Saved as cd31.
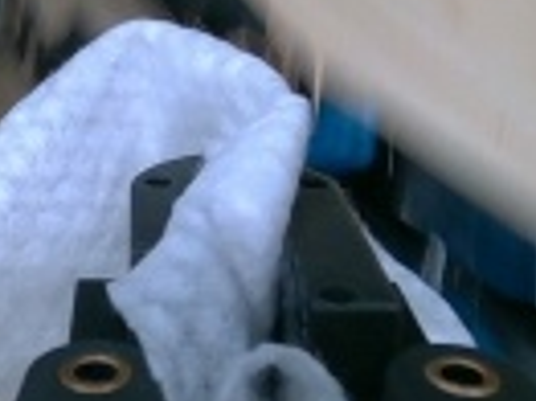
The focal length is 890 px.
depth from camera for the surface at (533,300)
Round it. 11 cm
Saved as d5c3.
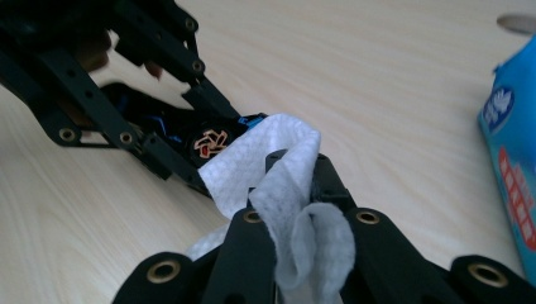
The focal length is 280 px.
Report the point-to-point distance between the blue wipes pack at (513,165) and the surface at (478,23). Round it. 24 cm
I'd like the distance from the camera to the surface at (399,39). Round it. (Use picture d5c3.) 30 cm
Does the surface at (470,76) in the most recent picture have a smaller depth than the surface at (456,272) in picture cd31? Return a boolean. false
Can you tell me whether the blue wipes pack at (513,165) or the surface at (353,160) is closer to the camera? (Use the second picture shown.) the blue wipes pack at (513,165)
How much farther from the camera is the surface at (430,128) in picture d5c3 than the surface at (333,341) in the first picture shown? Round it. 14 cm
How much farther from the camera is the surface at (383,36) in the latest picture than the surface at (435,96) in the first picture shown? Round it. 6 cm
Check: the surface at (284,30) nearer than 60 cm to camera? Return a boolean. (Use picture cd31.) true
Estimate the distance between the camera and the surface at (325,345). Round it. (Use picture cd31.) 8 cm
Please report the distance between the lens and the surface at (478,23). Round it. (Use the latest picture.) 30 cm
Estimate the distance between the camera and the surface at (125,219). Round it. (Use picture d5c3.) 19 cm
